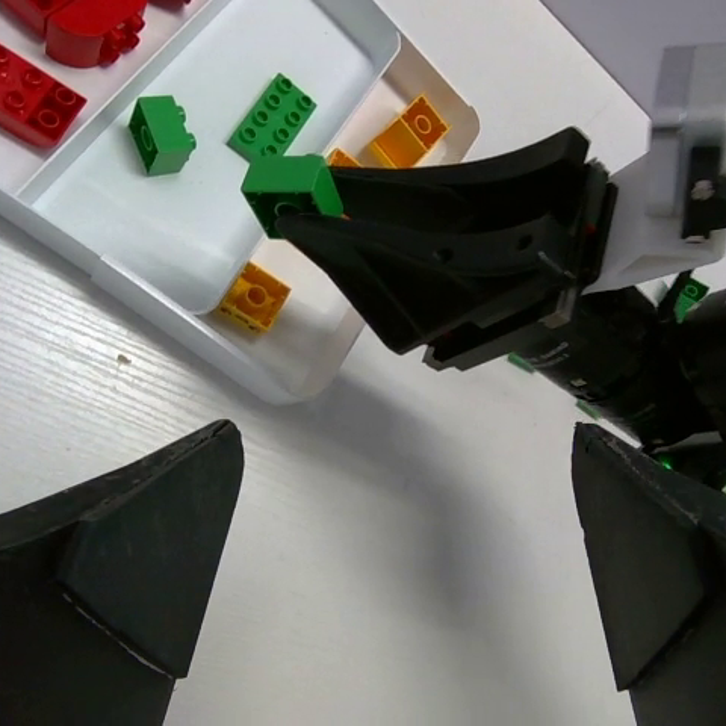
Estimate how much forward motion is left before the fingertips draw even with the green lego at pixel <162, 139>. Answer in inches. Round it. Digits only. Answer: 8
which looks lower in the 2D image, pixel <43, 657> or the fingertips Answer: pixel <43, 657>
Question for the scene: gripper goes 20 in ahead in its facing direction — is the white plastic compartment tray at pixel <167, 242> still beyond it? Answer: no
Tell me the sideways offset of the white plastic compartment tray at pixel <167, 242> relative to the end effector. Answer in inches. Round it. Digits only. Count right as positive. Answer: -6
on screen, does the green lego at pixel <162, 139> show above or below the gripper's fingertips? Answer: above
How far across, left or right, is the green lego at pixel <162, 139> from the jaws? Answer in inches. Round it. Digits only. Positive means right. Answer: -5
